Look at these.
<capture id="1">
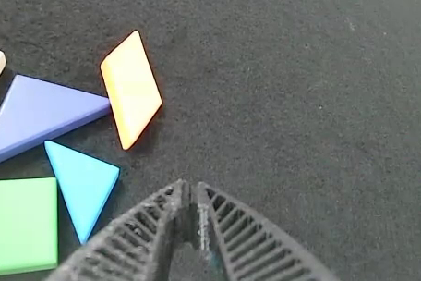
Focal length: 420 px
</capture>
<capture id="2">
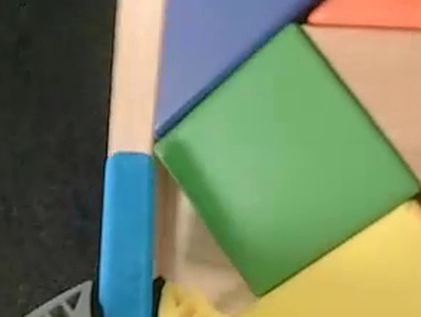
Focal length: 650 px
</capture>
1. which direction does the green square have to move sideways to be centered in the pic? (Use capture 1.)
Right
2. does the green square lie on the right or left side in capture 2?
Right
